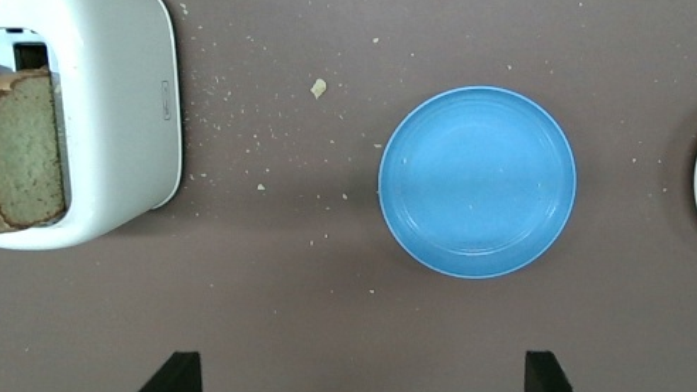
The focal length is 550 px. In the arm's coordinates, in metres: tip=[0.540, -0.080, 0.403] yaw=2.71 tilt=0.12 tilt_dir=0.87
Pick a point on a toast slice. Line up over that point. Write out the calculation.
Toast slice: at (3, 120)
Going straight down, the gripper lands at: (401, 138)
Gap right in the image ≈ -0.256 m
Gap up in the image ≈ 0.051 m
Image right, in the arm's axes = (cos(yaw), sin(yaw)) = (cos(2.71), sin(2.71)) = (-0.908, 0.418)
Image up, in the arm's axes = (-sin(yaw), cos(yaw)) = (-0.418, -0.908)
Move = gap right × image right + gap up × image up = -0.256 × (-0.908, 0.418) + 0.051 × (-0.418, -0.908) = (0.211, -0.153) m
Goal = tip + move = (0.540, -0.080) + (0.211, -0.153) = (0.751, -0.233) m
Length of the move = √(0.211² + (-0.153)²) = 0.261 m
Lined up to begin with (within 0.02 m)? 0.261 ≥ 0.02, so no
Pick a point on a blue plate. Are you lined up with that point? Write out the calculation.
Blue plate: at (478, 163)
Going straight down, the gripper lands at: (401, 138)
Gap right in the image ≈ 0.078 m
Gap up in the image ≈ -0.028 m
Image right, in the arm's axes = (cos(yaw), sin(yaw)) = (cos(2.71), sin(2.71)) = (-0.908, 0.418)
Image up, in the arm's axes = (-sin(yaw), cos(yaw)) = (-0.418, -0.908)
Move = gap right × image right + gap up × image up = 0.078 × (-0.908, 0.418) + (-0.028) × (-0.418, -0.908) = (-0.059, 0.058) m
Goal = tip + move = (0.540, -0.080) + (-0.059, 0.058) = (0.481, -0.022) m
Length of the move = √((-0.059)² + 0.058²) = 0.083 m
Lined up (within 0.02 m)? 0.083 ≥ 0.02, so no
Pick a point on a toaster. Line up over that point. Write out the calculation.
Toaster: at (81, 21)
Going straight down, the gripper lands at: (401, 138)
Gap right in the image ≈ -0.232 m
Gap up in the image ≈ 0.116 m
Image right, in the arm's axes = (cos(yaw), sin(yaw)) = (cos(2.71), sin(2.71)) = (-0.908, 0.418)
Image up, in the arm's axes = (-sin(yaw), cos(yaw)) = (-0.418, -0.908)
Move = gap right × image right + gap up × image up = -0.232 × (-0.908, 0.418) + 0.116 × (-0.418, -0.908) = (0.162, -0.202) m
Goal = tip + move = (0.540, -0.080) + (0.162, -0.202) = (0.702, -0.282) m
Length of the move = √(0.162² + (-0.202)²) = 0.259 m
Lined up to begin with (within 0.02 m)? 0.259 ≥ 0.02, so no
